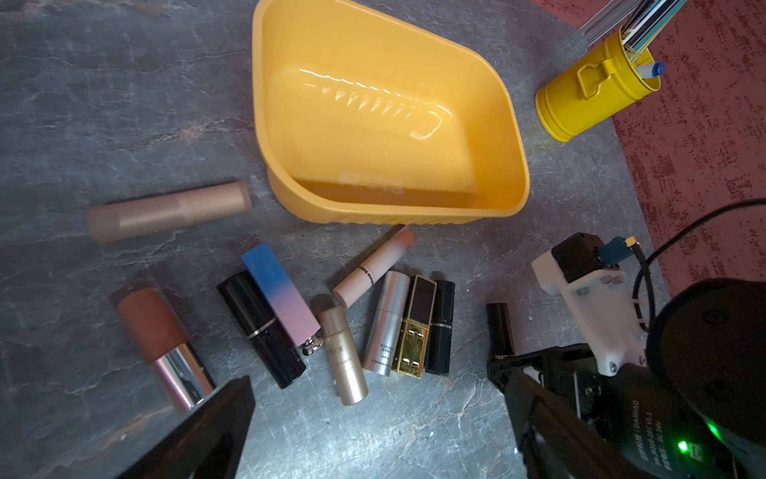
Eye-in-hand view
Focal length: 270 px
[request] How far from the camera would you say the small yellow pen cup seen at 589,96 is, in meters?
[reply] 0.36 meters
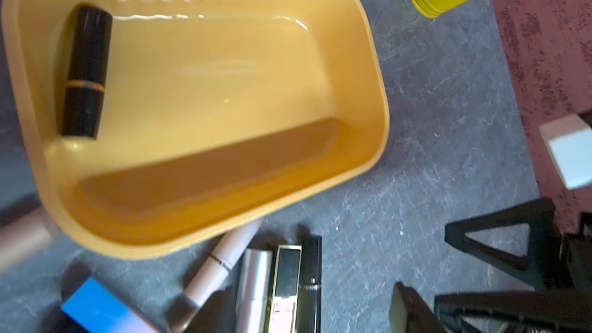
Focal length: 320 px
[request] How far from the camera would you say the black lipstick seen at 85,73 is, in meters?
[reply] 0.20 meters
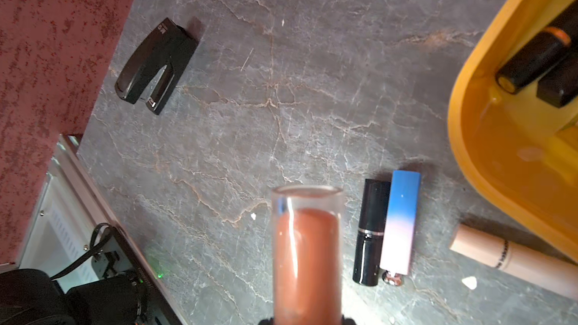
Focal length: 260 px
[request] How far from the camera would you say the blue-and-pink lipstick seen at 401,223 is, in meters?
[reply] 0.18 meters
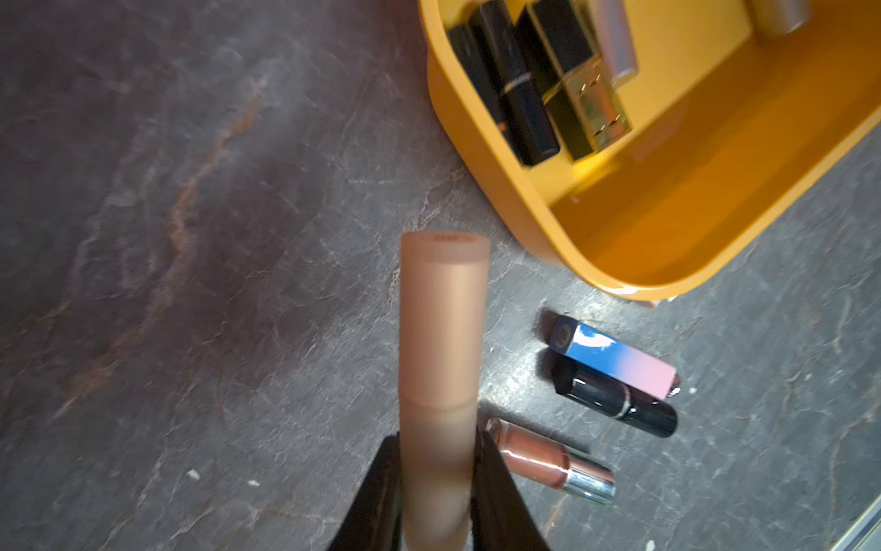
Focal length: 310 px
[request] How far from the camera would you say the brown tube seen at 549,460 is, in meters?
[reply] 0.17 meters
